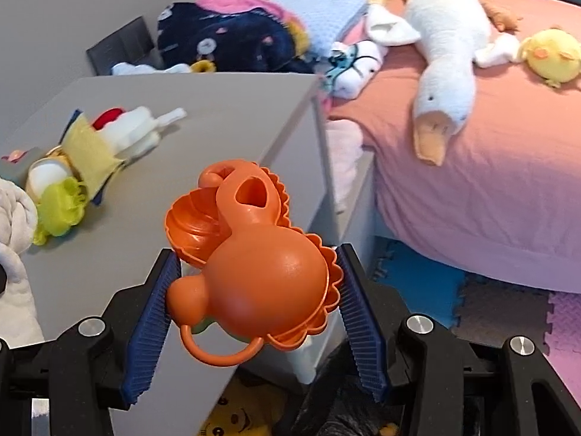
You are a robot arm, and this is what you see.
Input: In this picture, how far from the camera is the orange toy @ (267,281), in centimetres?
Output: Looks like 9.5 cm.
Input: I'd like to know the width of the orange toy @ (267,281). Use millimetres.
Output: It's about 45 mm across.
